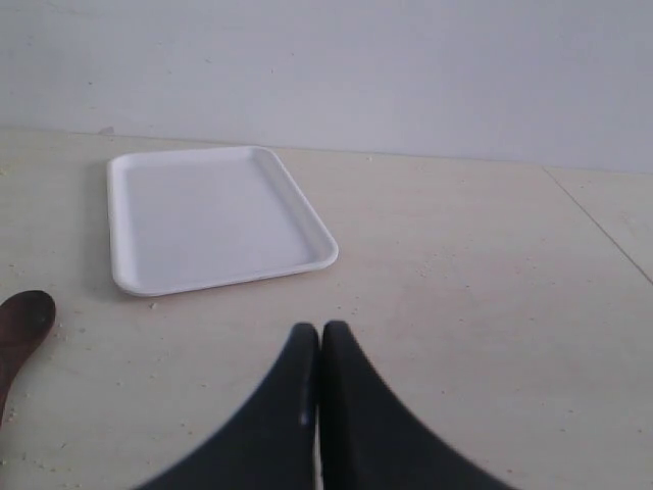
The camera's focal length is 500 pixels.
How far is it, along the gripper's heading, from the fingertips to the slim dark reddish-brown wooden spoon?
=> about 21.5 cm
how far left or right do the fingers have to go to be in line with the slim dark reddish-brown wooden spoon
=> left 20.6 cm
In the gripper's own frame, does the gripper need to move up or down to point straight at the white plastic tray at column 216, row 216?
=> down
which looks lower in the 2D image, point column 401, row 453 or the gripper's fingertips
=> point column 401, row 453
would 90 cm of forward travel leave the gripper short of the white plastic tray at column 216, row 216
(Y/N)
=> N
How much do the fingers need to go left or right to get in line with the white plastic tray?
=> left 10.5 cm
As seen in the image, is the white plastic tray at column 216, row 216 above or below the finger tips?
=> above
